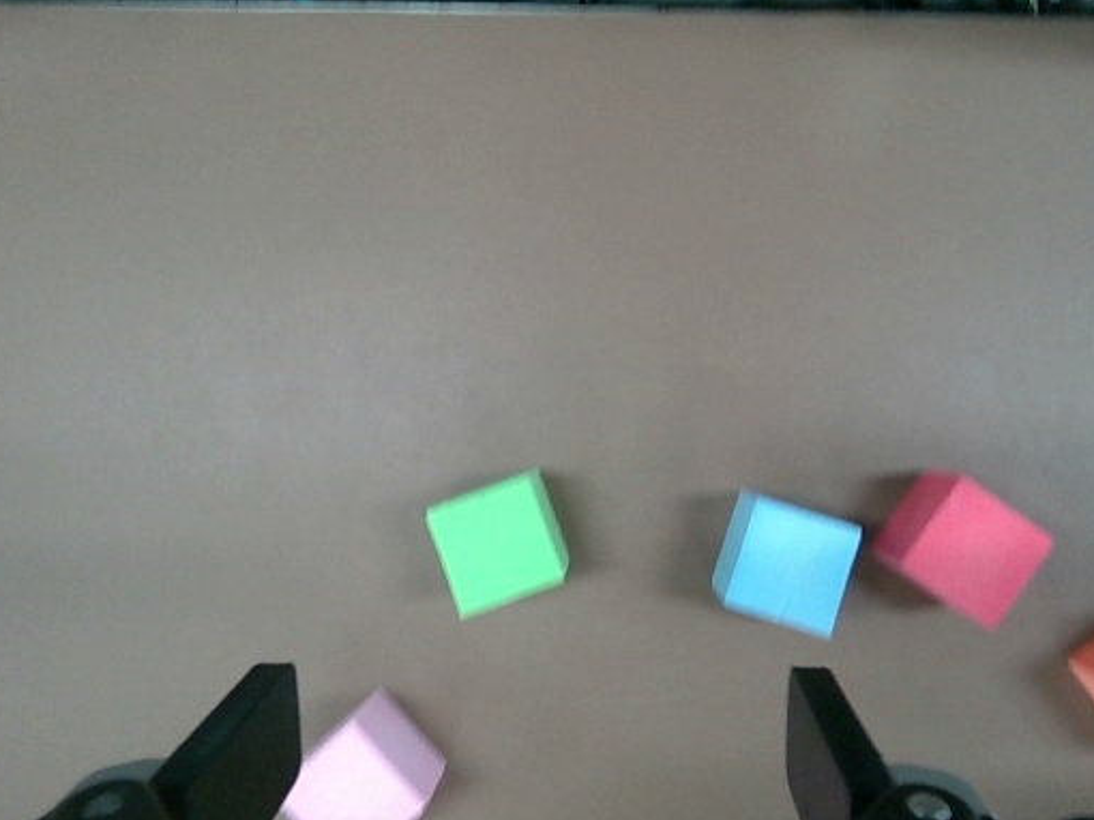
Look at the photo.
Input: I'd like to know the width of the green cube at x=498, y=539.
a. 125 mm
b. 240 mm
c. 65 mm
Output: c
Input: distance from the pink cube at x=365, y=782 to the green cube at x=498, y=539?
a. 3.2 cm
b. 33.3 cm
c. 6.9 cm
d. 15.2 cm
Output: d
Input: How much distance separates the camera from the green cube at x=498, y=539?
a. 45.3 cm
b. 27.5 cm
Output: a
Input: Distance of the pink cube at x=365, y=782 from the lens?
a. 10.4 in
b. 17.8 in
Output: b
